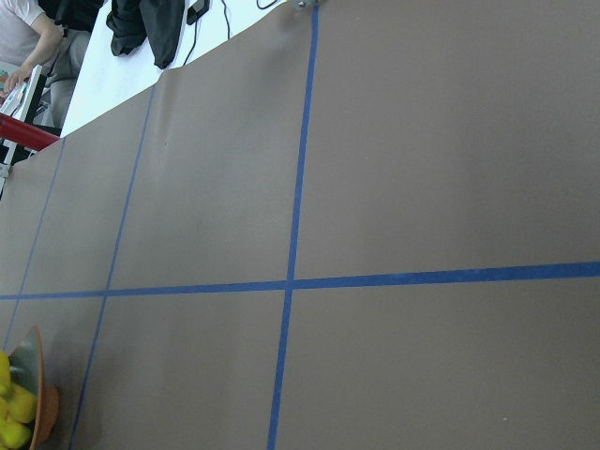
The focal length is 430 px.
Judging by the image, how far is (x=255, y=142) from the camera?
56.7 cm

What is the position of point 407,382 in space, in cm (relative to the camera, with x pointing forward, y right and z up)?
(34.7, 8.6, -12.8)

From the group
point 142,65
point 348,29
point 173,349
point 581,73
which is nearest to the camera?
point 581,73

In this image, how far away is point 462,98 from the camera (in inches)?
15.33

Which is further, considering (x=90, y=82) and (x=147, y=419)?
(x=90, y=82)

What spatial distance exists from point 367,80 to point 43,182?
0.952m

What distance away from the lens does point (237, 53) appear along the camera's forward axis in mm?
662

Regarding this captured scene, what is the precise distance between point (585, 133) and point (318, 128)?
0.875 feet

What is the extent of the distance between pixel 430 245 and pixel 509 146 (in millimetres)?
101

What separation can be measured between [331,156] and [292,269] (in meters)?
0.131

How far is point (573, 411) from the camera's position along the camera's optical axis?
0.273 meters

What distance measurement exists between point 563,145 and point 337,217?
8.09 inches

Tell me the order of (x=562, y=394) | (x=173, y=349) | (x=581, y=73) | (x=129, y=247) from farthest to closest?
(x=129, y=247), (x=173, y=349), (x=581, y=73), (x=562, y=394)

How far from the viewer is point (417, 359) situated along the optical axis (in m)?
0.347

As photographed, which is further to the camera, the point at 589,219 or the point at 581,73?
the point at 581,73

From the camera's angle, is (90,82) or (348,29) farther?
(90,82)

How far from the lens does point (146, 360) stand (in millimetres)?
583

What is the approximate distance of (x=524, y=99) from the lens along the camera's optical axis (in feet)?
1.156

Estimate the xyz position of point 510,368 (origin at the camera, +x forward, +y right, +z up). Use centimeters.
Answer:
(30.3, 14.8, -10.2)

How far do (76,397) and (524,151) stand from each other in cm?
70.4

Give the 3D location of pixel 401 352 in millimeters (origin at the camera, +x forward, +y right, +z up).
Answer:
(357, 84, -107)

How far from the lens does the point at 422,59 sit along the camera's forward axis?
43.1cm

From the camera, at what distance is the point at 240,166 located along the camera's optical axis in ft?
1.884
